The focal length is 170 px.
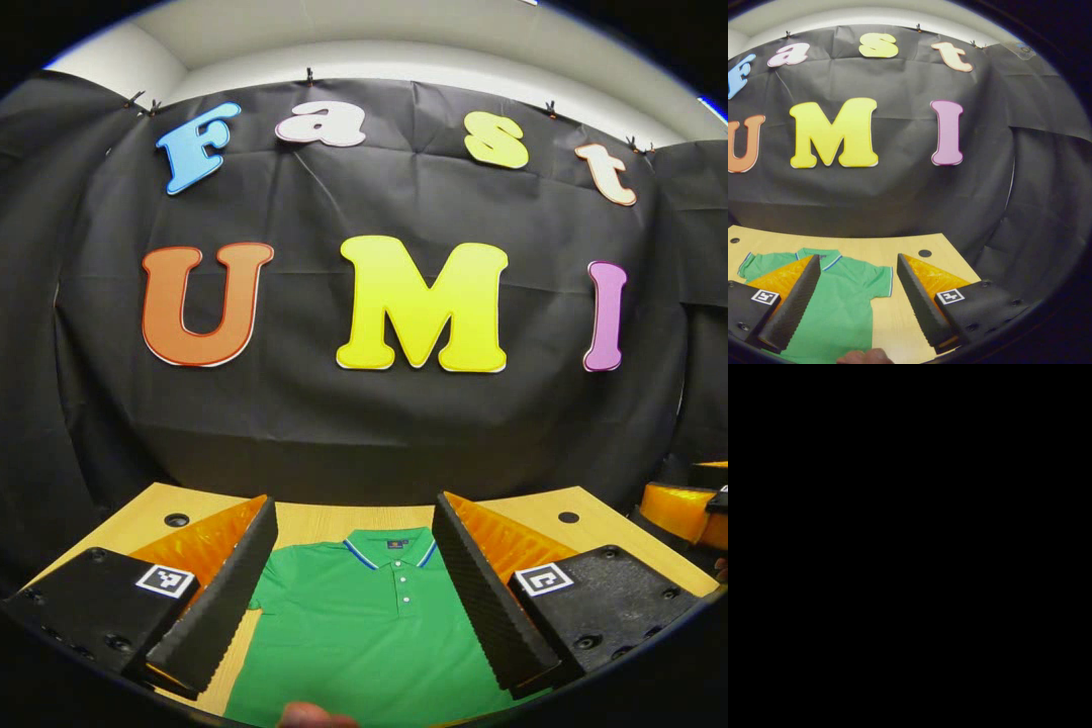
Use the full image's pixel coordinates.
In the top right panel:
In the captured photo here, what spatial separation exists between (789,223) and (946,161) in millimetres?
742

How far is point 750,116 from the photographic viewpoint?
399mm

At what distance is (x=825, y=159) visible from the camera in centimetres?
54.7

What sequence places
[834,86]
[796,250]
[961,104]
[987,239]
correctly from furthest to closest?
1. [987,239]
2. [961,104]
3. [834,86]
4. [796,250]

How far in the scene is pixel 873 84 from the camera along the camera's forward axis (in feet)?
1.854

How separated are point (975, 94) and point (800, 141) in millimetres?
868

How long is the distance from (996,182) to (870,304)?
2.567 feet

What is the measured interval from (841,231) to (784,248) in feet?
0.862

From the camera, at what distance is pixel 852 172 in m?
0.583

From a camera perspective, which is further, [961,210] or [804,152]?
[961,210]

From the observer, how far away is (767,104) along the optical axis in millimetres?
420

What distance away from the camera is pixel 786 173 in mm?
506

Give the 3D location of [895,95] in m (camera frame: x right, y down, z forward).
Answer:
(-0.029, -0.403, 0.595)

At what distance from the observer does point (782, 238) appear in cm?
50.6

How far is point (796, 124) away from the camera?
0.492m

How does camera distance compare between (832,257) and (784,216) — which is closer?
(832,257)

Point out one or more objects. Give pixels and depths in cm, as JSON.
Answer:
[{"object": "shirt", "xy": [839, 303], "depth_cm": 27.6}]

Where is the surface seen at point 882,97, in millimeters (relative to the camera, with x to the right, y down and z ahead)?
(-85, -390, 580)
